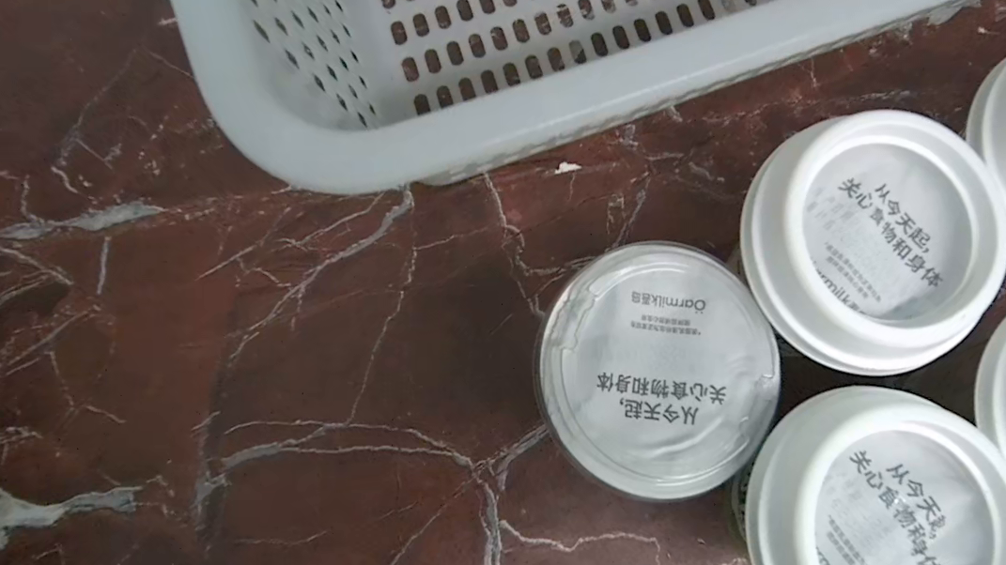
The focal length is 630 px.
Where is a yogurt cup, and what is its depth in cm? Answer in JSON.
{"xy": [659, 364], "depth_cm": 19.1}
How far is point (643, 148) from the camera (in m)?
0.260
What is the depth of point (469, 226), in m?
0.253
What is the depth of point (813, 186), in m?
0.184
